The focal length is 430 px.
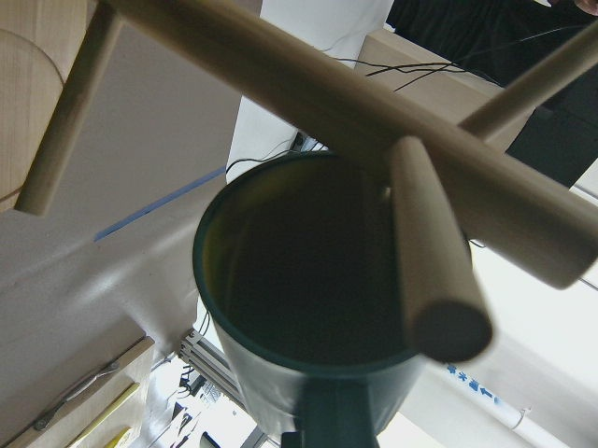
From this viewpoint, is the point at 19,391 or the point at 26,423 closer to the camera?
the point at 19,391

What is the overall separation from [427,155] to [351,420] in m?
0.063

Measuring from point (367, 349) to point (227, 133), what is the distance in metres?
0.390

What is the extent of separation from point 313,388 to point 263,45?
99 millimetres

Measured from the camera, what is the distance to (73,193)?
35.7cm

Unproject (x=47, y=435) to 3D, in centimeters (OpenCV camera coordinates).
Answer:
(-30.7, 25.5, 52.6)

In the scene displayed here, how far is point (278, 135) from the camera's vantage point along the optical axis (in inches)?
34.90

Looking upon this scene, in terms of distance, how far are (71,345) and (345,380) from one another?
0.487m

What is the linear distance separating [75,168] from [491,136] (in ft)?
1.050

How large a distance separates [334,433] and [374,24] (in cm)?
96.7

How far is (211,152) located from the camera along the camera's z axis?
0.504 metres

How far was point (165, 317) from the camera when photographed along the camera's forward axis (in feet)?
2.192

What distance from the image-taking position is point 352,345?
17.1cm

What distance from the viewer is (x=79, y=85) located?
0.493 feet

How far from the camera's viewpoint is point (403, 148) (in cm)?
10.8

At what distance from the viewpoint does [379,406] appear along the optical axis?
0.108 metres

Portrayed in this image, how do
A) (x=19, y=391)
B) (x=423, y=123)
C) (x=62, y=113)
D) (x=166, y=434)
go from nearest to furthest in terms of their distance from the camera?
(x=423, y=123)
(x=62, y=113)
(x=19, y=391)
(x=166, y=434)

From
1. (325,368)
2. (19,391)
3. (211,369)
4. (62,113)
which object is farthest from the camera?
(211,369)

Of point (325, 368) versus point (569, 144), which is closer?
point (325, 368)

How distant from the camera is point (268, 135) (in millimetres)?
848

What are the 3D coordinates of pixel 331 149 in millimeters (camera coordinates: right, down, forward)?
(10, -23, 133)

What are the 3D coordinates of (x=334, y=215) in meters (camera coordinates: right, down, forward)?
(0.012, -0.004, 0.150)
